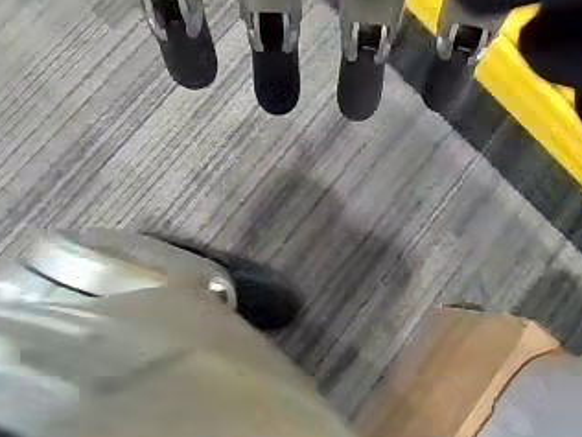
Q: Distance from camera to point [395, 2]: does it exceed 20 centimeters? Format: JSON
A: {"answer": false}
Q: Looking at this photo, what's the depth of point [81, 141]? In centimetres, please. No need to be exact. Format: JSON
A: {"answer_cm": 57}
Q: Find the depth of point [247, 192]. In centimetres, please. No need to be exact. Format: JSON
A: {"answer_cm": 60}
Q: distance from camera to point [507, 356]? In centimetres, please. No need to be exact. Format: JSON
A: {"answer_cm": 46}
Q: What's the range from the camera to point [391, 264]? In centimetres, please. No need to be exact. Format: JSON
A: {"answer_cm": 62}
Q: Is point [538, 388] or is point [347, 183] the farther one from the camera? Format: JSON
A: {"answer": "point [347, 183]"}
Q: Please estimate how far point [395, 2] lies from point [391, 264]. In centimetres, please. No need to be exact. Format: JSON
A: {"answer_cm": 50}
